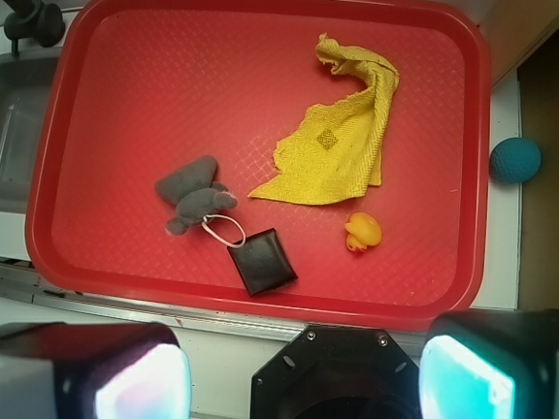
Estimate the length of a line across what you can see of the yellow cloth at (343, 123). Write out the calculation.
Real span ≈ 14.6 cm
Edge pixels: (307, 205), (375, 53)
Span in pixels = sqrt((375 - 307)^2 + (205 - 53)^2) = 167 px
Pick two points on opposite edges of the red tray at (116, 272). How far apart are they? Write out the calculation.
Real span ≈ 41.1 cm
Edge pixels: (43, 130), (488, 171)
Span in pixels = sqrt((488 - 43)^2 + (171 - 130)^2) = 447 px
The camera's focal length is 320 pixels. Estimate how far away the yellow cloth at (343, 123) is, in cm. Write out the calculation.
Distance from the camera = focal length * real span / span in pixels = 320 * 14.6 / 167 = 28.0 cm
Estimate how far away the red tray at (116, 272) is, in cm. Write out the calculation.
Distance from the camera = focal length * real span / span in pixels = 320 * 41.1 / 447 = 29.4 cm
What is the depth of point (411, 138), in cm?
29.0
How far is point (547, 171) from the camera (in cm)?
25.4
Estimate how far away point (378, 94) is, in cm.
26.1
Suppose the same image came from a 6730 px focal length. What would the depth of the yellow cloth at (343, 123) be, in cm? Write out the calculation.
Distance from the camera = focal length * real span / span in pixels = 6730 * 14.6 / 167 = 588.4 cm
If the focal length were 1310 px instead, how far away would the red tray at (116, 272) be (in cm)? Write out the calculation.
Distance from the camera = focal length * real span / span in pixels = 1310 * 41.1 / 447 = 120.4 cm
